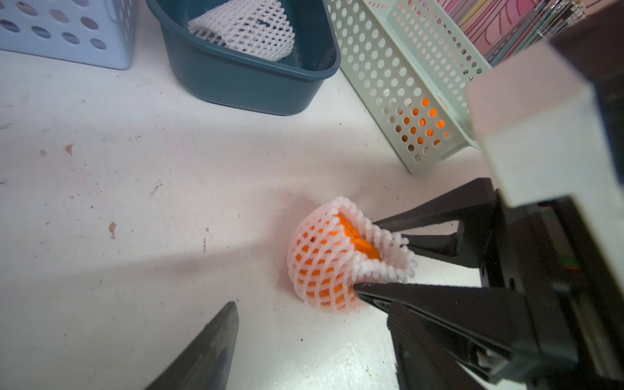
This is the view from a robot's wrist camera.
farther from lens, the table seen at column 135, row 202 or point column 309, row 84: point column 309, row 84
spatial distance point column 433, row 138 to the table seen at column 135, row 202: 29.2 cm
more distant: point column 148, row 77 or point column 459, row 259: point column 148, row 77
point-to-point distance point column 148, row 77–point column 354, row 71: 24.5 cm
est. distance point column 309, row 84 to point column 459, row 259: 17.7 cm
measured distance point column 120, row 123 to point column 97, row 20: 6.4 cm
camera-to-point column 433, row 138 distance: 25.5 cm
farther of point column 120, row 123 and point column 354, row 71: point column 354, row 71
